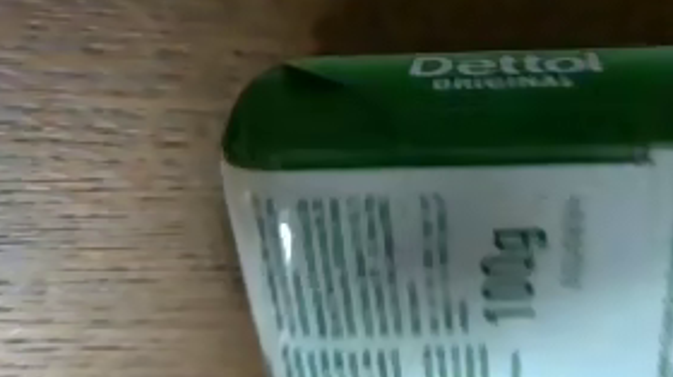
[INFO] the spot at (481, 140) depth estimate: 0.07m.
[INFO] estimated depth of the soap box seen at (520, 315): 0.07m.
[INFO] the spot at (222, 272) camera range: 0.11m.
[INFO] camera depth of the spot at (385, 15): 0.09m.
